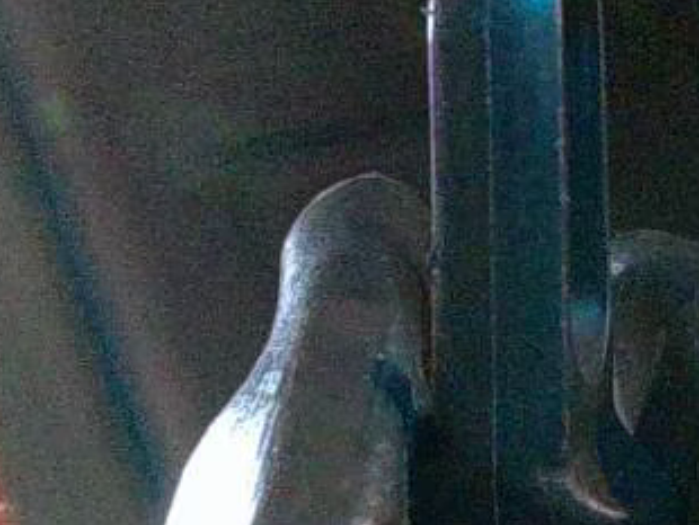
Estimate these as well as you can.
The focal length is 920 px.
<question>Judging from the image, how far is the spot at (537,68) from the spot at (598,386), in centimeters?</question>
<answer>2.5 centimetres</answer>
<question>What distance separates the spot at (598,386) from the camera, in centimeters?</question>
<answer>7.0 centimetres</answer>
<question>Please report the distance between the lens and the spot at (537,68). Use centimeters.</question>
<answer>7.0 centimetres</answer>
